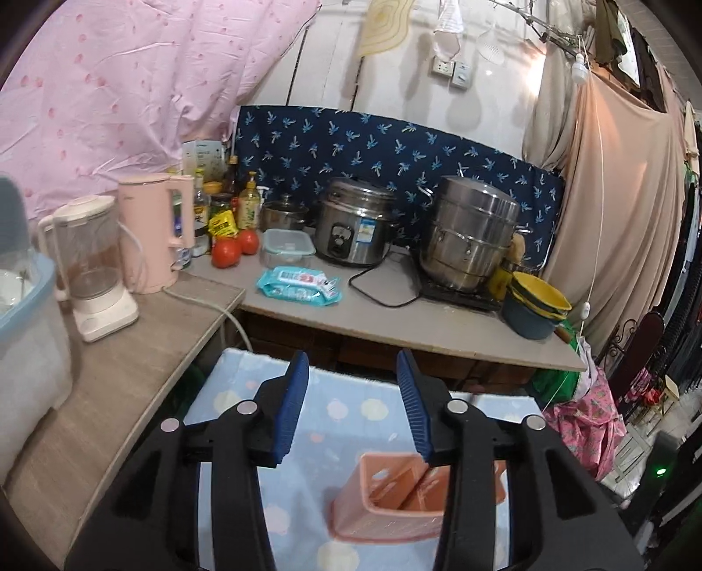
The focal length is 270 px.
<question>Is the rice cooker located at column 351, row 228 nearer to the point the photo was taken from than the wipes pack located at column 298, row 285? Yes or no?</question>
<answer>No.</answer>
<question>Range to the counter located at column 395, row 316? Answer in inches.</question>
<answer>It's about 26.4 inches away.</answer>
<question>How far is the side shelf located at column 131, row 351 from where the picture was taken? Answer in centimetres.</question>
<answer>It's roughly 32.7 centimetres from the lens.</answer>
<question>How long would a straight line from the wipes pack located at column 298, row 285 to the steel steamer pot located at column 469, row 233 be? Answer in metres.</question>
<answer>approx 0.487 metres</answer>
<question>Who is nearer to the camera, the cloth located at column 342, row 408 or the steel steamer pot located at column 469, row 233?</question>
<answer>The cloth is the nearer one.</answer>
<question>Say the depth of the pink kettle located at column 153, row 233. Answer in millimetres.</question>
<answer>432 millimetres, roughly.</answer>
